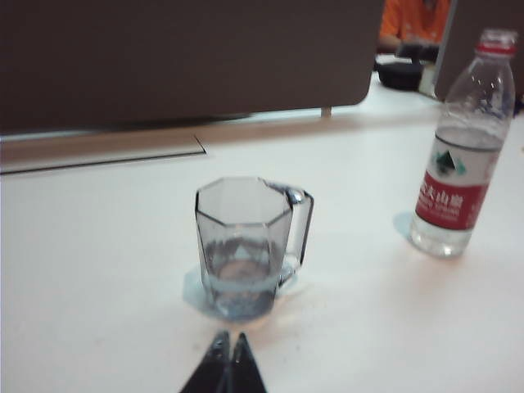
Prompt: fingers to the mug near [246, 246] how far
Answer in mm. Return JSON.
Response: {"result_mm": 182}

